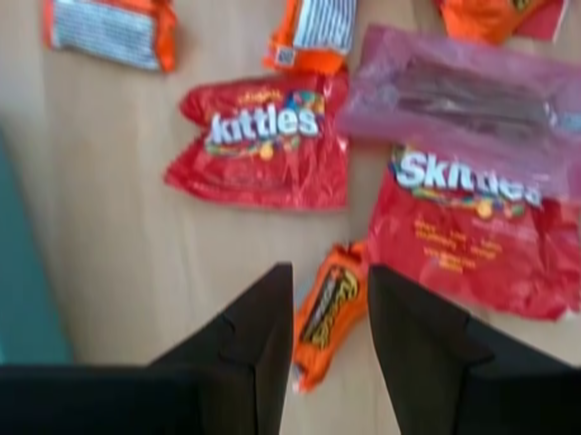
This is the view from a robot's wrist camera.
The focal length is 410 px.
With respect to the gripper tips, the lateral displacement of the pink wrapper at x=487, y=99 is 2.7 in to the right.
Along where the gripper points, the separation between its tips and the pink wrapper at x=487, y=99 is 3.3 in.
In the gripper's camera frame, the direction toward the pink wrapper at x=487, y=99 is up.
